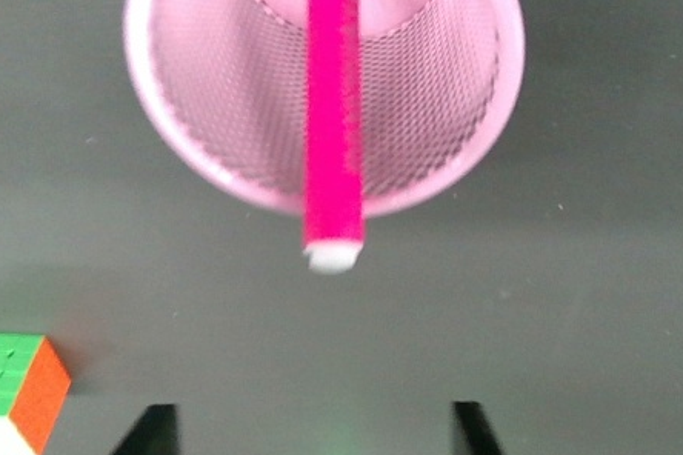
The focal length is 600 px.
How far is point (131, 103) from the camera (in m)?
0.26
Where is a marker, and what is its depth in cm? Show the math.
Position in the image: (331, 82)
Opposite edges: (306, 94), (360, 94)
Apparent size = 360 - 306 = 54 px
Physical size ≈ 1.4 cm
Depth = focal length · physical size / apparent size = 600 · 1.4 / 54 = 15.6 cm
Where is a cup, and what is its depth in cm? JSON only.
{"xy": [213, 99], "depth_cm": 16.8}
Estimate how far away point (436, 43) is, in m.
0.19
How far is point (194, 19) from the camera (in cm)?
16.4
